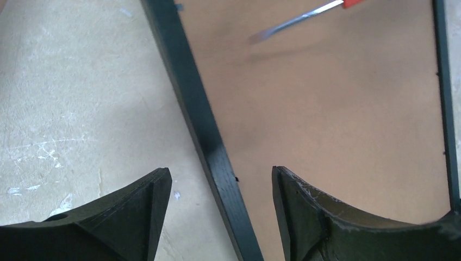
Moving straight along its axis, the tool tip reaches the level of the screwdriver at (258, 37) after 11.3 centimeters.
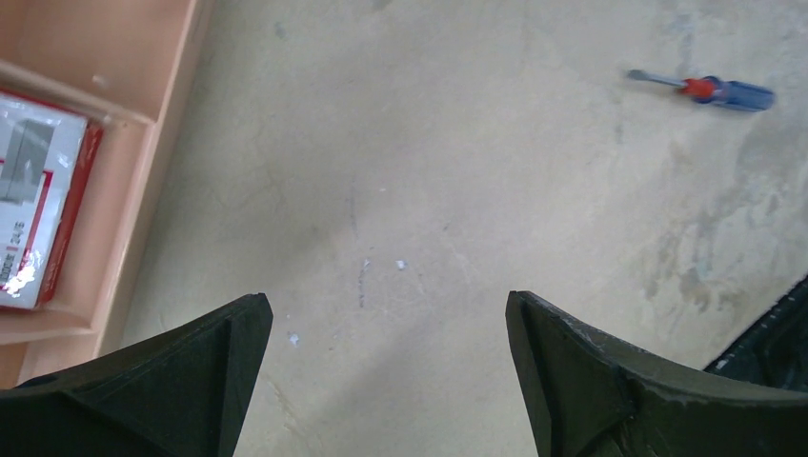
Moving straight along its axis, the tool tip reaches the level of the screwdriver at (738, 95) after 20.9 centimeters.
